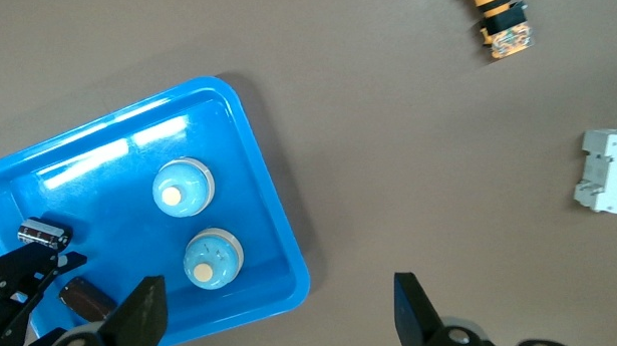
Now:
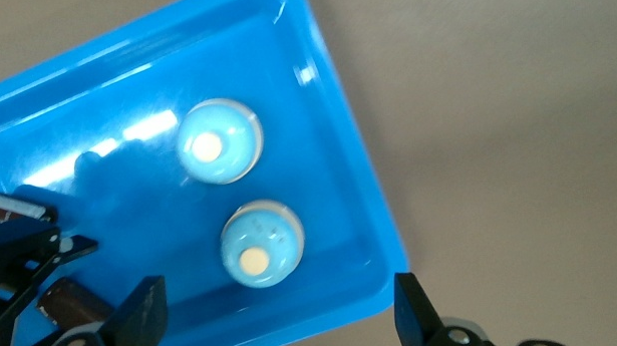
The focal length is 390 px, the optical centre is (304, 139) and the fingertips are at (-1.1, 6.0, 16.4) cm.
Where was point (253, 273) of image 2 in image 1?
[203, 280]
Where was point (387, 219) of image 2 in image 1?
[294, 247]
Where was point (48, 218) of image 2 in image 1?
[66, 236]
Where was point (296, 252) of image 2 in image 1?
[236, 265]
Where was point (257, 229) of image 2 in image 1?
[206, 250]
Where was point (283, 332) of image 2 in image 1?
[229, 319]
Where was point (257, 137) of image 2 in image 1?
[210, 184]
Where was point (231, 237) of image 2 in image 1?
[190, 254]
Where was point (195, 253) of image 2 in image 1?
[167, 262]
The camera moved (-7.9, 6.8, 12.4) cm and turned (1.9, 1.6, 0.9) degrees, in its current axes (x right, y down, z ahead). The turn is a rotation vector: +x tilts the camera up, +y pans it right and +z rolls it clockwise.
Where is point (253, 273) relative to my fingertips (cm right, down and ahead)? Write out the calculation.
Match in image 1: (203, 280)
Lens distortion: small
Without the rotation = (203, 280) rotated by (-1.9, -1.6, -0.9) degrees = (192, 298)
Parallax in x = 192 - 253 = -61 px
Pixels from centre = 192 - 304 = -112 px
Depth = (focal length * move right - pixels from centre * move ahead) / parallax = (390 * (-7.9) - (-112) * 12.4) / (-61) = (-3081 - (-1388.8)) / (-61) = -1692.2 / (-61) = 27.7 cm
Right of the camera = (x - centre x) * depth / focal length = (253 - 304) * 27.7 / 390 = -3.6 cm
Down from the camera = (y - centre y) * depth / focal length = (273 - 139) * 27.7 / 390 = 9.5 cm
From the fingertips = (right, down, depth) - fingertips = (-3.6, 9.5, 27.7) - (-1.1, 6.0, 16.4) = (-2.5, 3.5, 11.3) cm
Between the fingers? no
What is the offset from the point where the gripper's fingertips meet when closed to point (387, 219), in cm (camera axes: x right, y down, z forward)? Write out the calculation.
Match in image 1: (294, 247)
Lens distortion: small
Without the rotation = (294, 247) rotated by (-1.9, -1.6, -0.9) degrees = (285, 261)
Parallax in x = 285 - 387 = -102 px
Pixels from centre = 285 - 304 = -19 px
Depth = (focal length * move right - pixels from centre * move ahead) / parallax = (390 * (-7.9) - (-19) * 12.4) / (-102) = (-3081 - (-235.6)) / (-102) = -2845.4 / (-102) = 27.9 cm
Right of the camera = (x - centre x) * depth / focal length = (387 - 304) * 27.9 / 390 = 5.9 cm
Down from the camera = (y - centre y) * depth / focal length = (219 - 139) * 27.9 / 390 = 5.7 cm
From the fingertips = (right, down, depth) - fingertips = (5.9, 5.7, 27.9) - (-1.1, 6.0, 16.4) = (7.0, -0.3, 11.5) cm
Between the fingers? no
